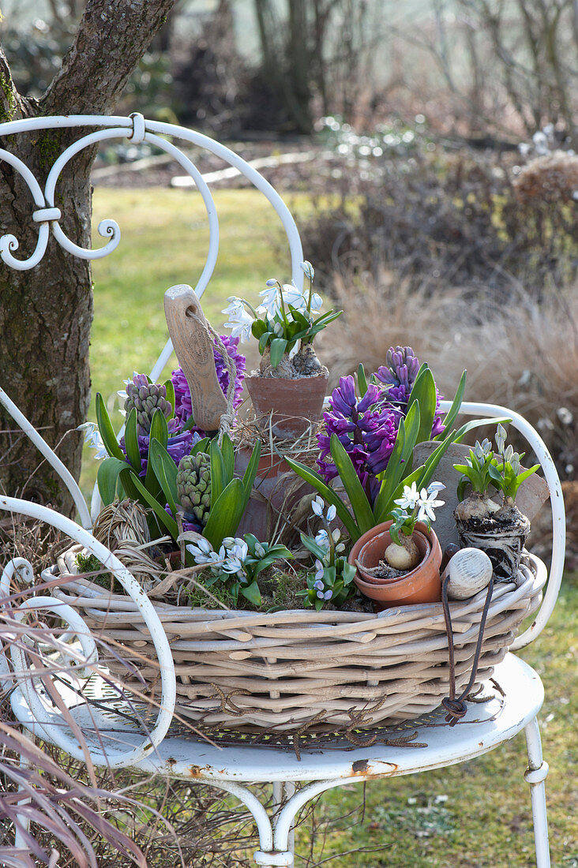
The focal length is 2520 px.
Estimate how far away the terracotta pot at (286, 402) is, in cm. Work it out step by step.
Edge pixels: (245, 382), (327, 382)
True size ≈ 7.0 cm
Apparent size = 327 - 245 = 82 px
Distance = focal length · true size / apparent size = 2520 · 7.0 / 82 = 215.1 cm
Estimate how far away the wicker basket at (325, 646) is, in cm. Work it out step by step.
Edge pixels: (43, 574), (545, 583)
True size ≈ 39.6 cm
Apparent size = √((545 - 43)² + (583 - 574)²) = 502 px
Distance = focal length · true size / apparent size = 2520 · 39.6 / 502 = 198.8 cm
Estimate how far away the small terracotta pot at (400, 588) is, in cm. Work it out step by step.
Edge pixels: (348, 560), (441, 560)
True size ≈ 7.4 cm
Apparent size = 441 - 348 = 93 px
Distance = focal length · true size / apparent size = 2520 · 7.4 / 93 = 200.5 cm
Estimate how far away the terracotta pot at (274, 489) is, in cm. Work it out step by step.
Edge pixels: (269, 453), (269, 540)
True size ≈ 7.3 cm
Apparent size = 540 - 453 = 87 px
Distance = focal length · true size / apparent size = 2520 · 7.3 / 87 = 211.4 cm
